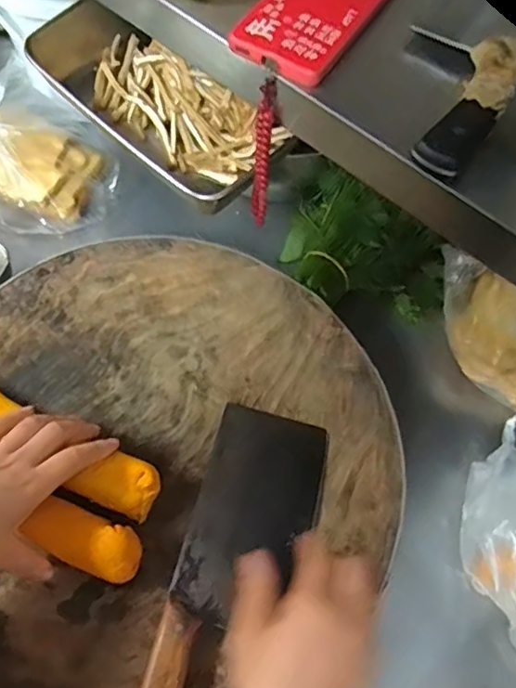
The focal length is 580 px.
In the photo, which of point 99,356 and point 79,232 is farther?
point 79,232

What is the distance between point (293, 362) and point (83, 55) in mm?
394

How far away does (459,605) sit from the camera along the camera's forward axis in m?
0.565

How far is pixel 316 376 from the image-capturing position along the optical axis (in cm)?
55.5

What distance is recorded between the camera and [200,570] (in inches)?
18.35

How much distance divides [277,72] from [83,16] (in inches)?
11.65

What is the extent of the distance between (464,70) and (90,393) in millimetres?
405

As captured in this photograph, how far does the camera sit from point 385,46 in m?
0.460

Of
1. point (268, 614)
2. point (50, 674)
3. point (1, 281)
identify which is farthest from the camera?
point (1, 281)

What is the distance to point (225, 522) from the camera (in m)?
0.490

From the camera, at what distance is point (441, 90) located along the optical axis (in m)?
0.443

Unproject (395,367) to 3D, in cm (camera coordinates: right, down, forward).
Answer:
(15.8, 2.8, 67.3)

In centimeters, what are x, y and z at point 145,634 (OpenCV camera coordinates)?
(-9.2, 23.7, 44.9)

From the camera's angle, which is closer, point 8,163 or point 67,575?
point 67,575

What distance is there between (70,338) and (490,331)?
0.424 meters

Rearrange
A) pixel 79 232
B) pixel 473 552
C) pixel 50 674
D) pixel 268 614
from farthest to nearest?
pixel 79 232, pixel 473 552, pixel 50 674, pixel 268 614

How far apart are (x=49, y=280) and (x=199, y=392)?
0.195m

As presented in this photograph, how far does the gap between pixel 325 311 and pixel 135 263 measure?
201 mm

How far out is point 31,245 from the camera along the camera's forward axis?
69.5 cm

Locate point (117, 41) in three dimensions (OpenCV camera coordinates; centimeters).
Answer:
(-15.2, -32.3, 63.3)

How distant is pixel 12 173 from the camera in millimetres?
647

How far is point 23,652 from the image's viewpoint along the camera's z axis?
44.1 centimetres

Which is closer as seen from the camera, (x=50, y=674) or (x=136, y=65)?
(x=50, y=674)
